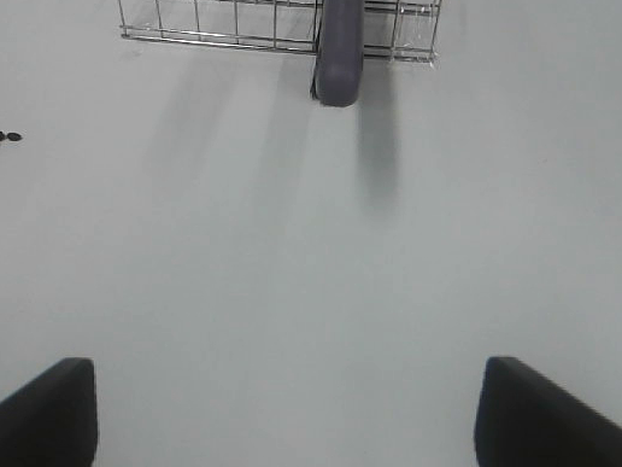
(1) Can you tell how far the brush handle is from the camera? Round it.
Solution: The depth is 37cm.
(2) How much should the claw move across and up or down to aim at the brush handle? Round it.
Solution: It needs 4cm to the right and 6cm up.
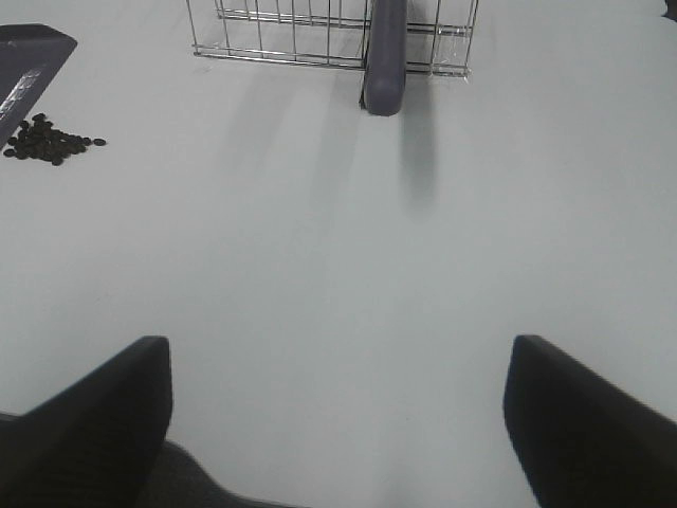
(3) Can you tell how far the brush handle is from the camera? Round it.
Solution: The depth is 37cm.
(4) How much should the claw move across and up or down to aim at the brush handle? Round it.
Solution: It needs 4cm to the right and 6cm up.
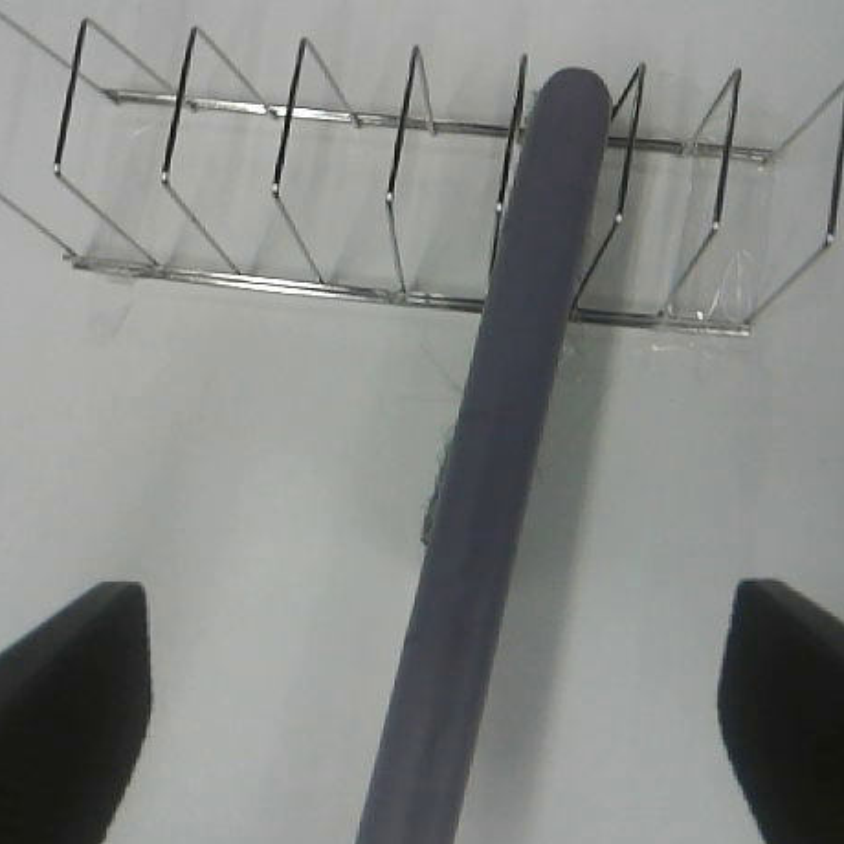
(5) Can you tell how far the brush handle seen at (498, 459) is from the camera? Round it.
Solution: The depth is 28cm.
